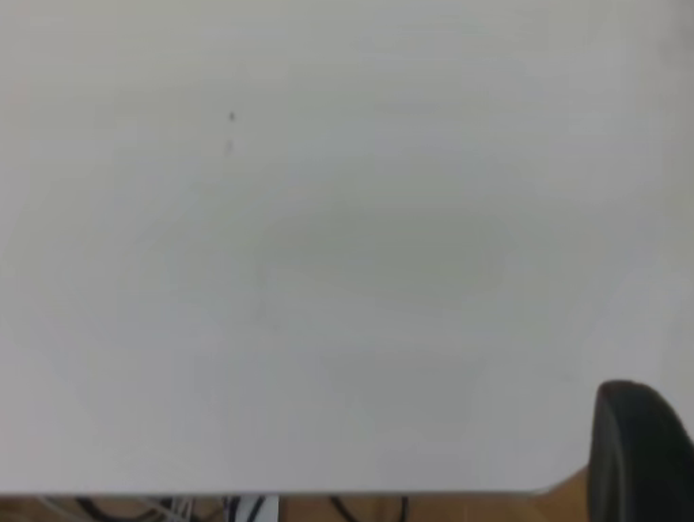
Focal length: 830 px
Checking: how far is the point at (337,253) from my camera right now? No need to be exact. It's 51 cm away.
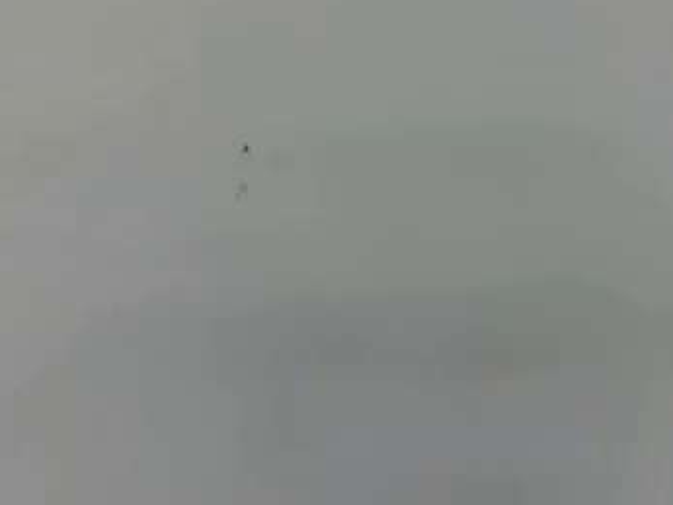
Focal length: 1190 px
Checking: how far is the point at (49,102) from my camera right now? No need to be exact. It's 59 cm away.
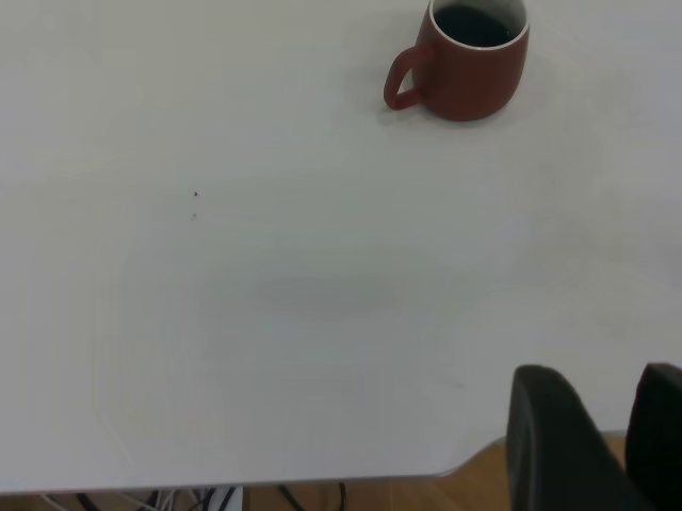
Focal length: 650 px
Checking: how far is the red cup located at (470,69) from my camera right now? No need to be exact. It's 52 cm away.
